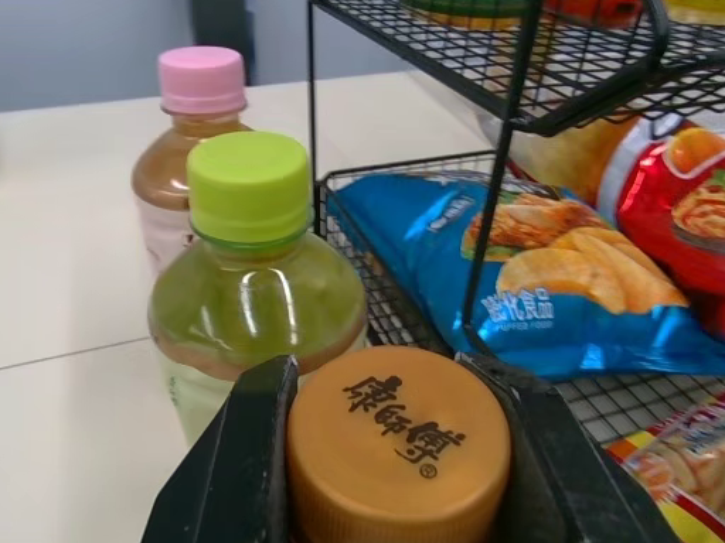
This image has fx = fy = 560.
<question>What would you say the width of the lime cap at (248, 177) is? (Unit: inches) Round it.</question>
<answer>1 in.</answer>
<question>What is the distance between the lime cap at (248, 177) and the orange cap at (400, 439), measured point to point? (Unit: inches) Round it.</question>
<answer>3 in.</answer>
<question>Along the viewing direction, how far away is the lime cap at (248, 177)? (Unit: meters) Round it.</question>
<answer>0.13 m.</answer>
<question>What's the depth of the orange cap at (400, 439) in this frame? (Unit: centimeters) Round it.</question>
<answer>7 cm.</answer>
